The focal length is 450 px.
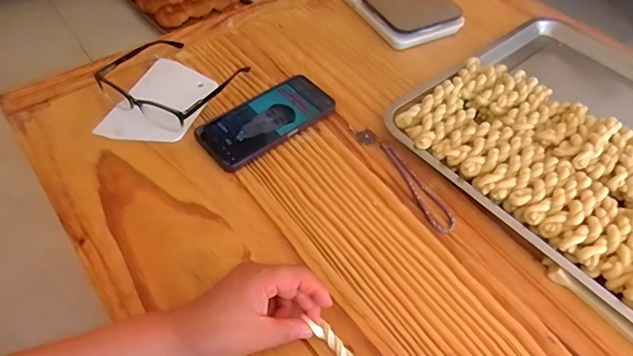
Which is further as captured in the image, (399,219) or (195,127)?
(195,127)

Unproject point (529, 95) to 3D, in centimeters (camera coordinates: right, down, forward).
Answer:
(25.6, -9.9, 53.6)

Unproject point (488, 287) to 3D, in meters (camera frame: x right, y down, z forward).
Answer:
(0.159, 0.102, 0.415)

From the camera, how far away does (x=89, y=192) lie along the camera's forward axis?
46.8 cm

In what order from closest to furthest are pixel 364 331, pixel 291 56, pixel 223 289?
pixel 223 289 → pixel 364 331 → pixel 291 56

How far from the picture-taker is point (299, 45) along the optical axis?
0.630m

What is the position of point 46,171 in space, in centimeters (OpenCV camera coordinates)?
(-29.4, -0.7, 48.8)

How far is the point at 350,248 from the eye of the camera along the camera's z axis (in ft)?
1.431

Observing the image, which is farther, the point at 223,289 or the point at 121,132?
the point at 121,132

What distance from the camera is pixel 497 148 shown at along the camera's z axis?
19.18 inches

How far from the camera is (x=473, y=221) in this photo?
0.458 m

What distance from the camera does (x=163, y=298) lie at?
1.318ft

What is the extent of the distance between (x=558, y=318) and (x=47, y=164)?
545 mm

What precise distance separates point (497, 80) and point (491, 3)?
0.223m

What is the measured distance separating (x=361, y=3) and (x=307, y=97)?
210mm

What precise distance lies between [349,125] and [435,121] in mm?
100

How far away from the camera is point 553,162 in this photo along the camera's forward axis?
18.73 inches

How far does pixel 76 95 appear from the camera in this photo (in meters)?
0.567

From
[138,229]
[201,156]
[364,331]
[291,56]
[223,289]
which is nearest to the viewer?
[223,289]

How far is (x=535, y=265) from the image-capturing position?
1.410 ft

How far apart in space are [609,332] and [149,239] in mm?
427

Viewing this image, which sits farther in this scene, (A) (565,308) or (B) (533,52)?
(B) (533,52)

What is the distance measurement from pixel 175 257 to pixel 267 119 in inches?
7.46
